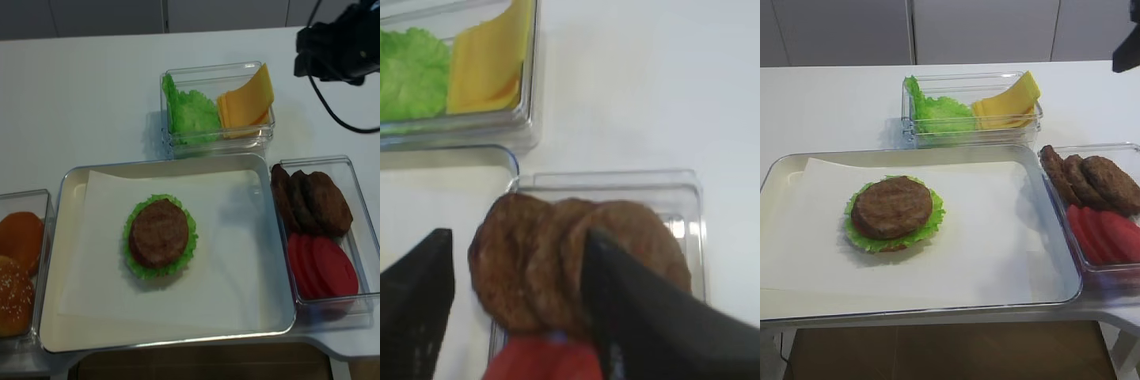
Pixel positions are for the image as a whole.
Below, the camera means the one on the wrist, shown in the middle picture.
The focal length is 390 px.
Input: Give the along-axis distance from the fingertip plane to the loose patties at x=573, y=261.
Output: Around 106 mm
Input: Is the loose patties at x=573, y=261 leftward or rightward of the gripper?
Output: Right
